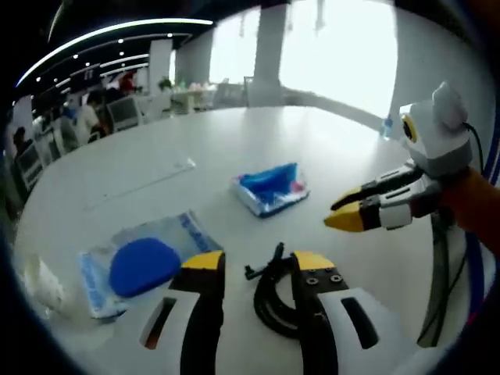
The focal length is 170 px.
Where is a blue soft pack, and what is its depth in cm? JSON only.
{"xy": [271, 186], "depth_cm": 30.4}
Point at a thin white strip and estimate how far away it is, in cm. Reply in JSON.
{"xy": [142, 183], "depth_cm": 30.6}
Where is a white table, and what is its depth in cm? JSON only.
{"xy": [234, 141], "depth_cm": 53.1}
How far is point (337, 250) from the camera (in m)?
0.220
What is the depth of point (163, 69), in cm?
369.4
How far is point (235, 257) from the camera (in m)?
0.203
